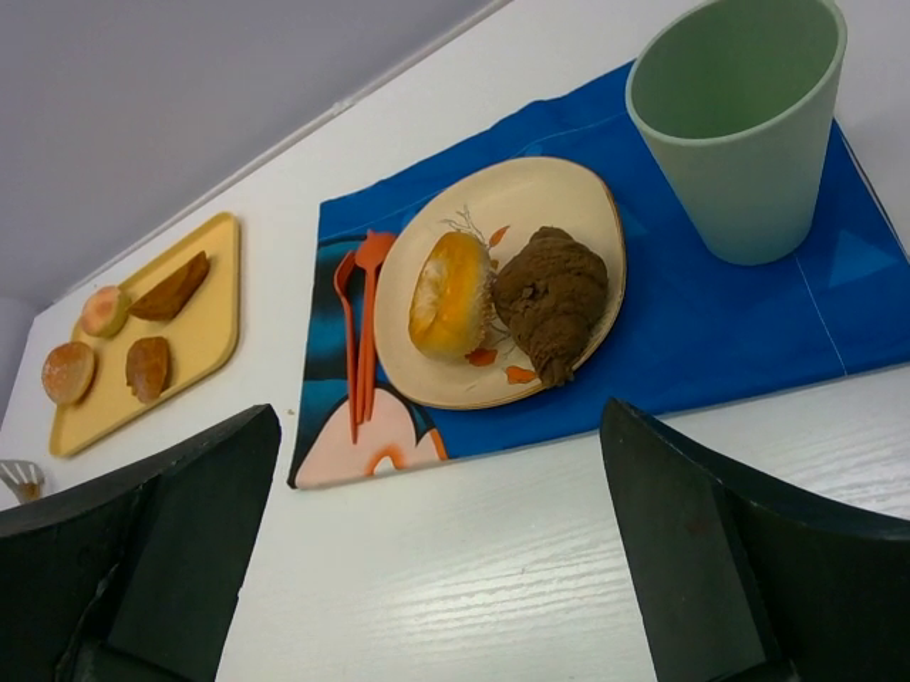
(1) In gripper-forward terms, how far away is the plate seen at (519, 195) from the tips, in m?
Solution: 0.277
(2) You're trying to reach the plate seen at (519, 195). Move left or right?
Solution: right
